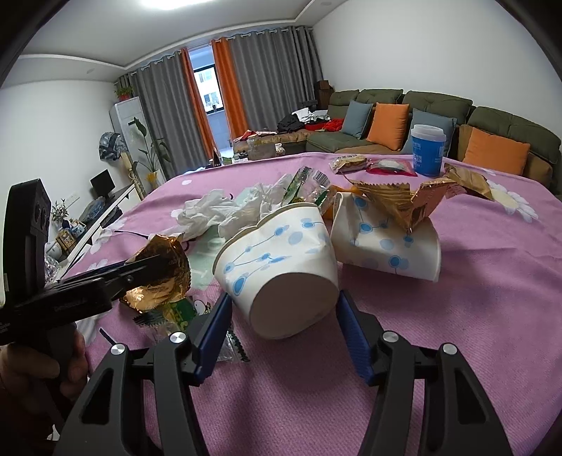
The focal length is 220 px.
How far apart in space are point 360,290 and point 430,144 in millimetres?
261

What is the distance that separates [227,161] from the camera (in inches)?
47.44

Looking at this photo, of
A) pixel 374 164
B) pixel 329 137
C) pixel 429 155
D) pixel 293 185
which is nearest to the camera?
pixel 293 185

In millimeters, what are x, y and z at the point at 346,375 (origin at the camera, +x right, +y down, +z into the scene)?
(35, 70, 98)

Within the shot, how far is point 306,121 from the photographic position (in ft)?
8.557

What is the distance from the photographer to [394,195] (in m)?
0.114

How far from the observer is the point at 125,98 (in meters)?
2.231

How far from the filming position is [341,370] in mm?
100

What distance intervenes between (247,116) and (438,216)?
12.681ft

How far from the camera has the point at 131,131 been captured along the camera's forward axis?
248.3cm

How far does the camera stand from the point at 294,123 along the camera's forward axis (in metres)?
2.570

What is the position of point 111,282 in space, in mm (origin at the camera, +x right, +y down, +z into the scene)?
(-100, 22, 96)

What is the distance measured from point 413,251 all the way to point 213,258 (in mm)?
170

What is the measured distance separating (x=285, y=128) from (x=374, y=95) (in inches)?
49.00

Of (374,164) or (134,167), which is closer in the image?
(374,164)

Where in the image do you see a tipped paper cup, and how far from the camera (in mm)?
(281, 260), 102 mm

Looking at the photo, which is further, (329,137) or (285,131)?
(285,131)

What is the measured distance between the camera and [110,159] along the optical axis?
2.303 meters

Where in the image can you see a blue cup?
(427, 149)
